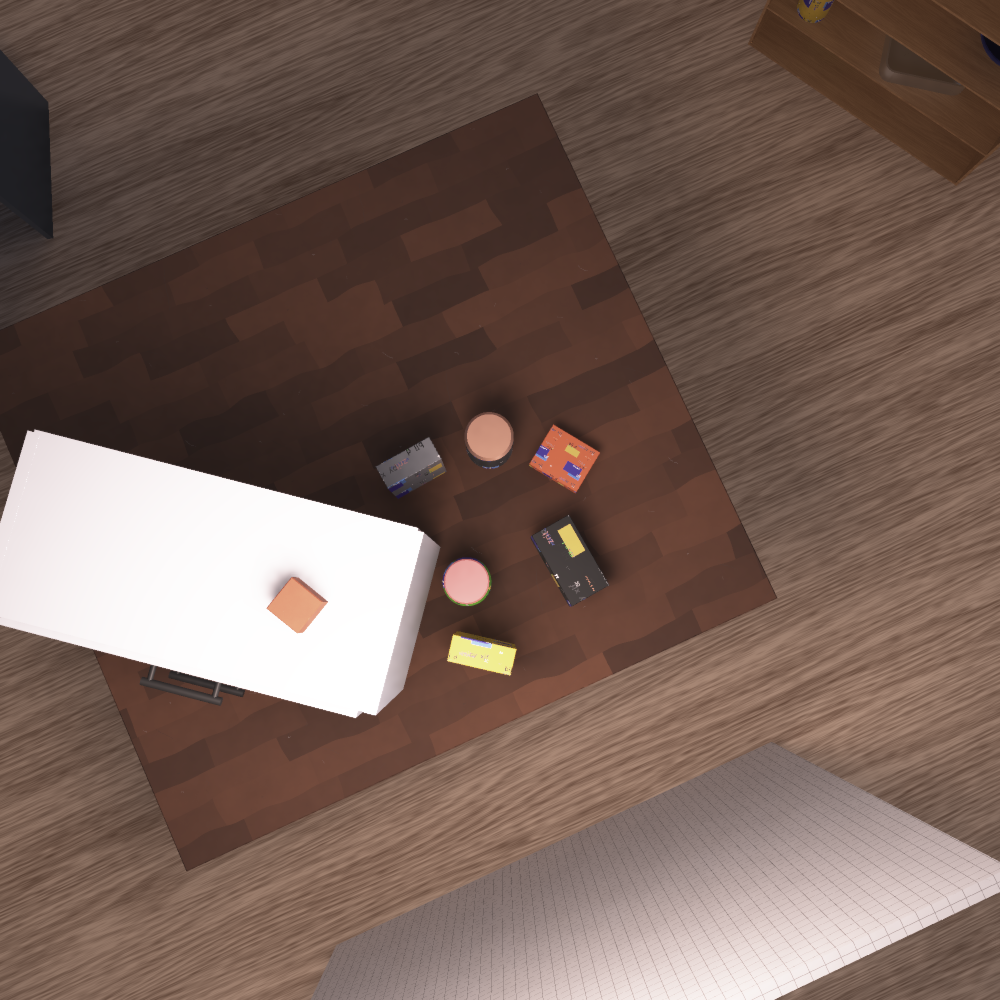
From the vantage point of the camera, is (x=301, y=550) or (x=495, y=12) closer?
(x=301, y=550)

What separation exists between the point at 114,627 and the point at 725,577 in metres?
0.919

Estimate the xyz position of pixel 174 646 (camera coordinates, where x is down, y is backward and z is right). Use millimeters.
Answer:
(179, -1392, -397)

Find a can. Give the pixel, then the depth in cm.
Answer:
(489,440), 170.3 cm

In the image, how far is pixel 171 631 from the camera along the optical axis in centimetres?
139.4

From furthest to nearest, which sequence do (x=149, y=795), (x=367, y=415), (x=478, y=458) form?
(x=149, y=795) → (x=367, y=415) → (x=478, y=458)

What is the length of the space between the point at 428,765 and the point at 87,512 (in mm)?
1252

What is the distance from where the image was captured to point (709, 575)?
5.893 feet

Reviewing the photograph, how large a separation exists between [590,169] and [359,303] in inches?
38.08

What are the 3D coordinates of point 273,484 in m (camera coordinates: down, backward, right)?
(-0.025, -1.808, -0.359)

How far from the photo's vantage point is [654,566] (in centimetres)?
179.7

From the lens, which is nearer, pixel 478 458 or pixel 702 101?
pixel 478 458

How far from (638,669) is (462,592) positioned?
3.006 ft

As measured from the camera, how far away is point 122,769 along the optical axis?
8.097ft

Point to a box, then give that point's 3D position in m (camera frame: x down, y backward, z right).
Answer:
(569, 561), at (0.093, -1.725, 0.105)

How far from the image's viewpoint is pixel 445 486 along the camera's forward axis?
180.8 centimetres

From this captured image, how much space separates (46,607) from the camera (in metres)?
1.396

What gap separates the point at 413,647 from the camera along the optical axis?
177.1cm

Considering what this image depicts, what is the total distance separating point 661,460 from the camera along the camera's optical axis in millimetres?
1812
